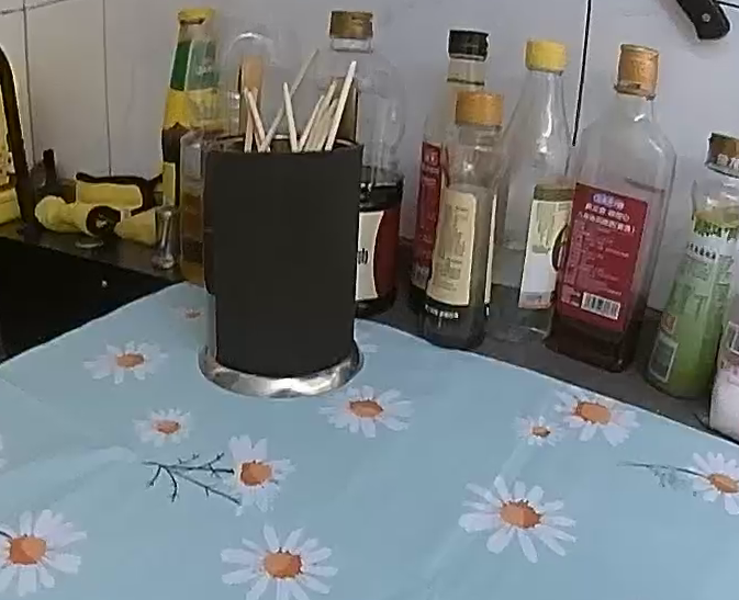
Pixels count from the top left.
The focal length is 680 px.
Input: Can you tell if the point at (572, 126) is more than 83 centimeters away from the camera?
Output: No.
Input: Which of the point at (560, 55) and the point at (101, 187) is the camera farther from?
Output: The point at (101, 187).
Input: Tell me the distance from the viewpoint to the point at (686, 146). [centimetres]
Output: 49.5 centimeters.
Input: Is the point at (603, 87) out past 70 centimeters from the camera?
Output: No.
